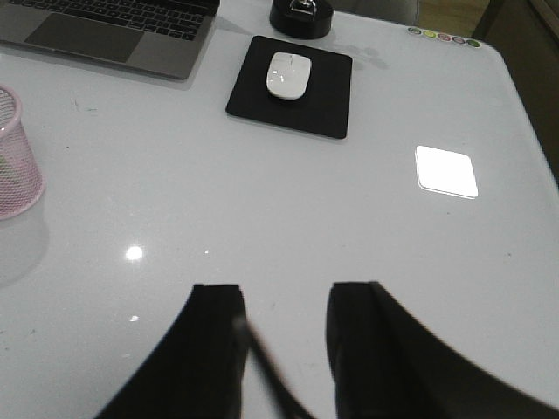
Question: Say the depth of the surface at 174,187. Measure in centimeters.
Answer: Somewhere near 47.3 cm.

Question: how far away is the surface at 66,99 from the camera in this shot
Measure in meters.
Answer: I'd estimate 0.533 m.

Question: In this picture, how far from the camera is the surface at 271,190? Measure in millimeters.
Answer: Its depth is about 491 mm.

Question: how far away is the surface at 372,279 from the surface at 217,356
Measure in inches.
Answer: ~14.8 in

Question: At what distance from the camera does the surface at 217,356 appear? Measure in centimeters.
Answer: I'd estimate 8.1 cm.

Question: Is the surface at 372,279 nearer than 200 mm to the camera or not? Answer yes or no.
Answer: no

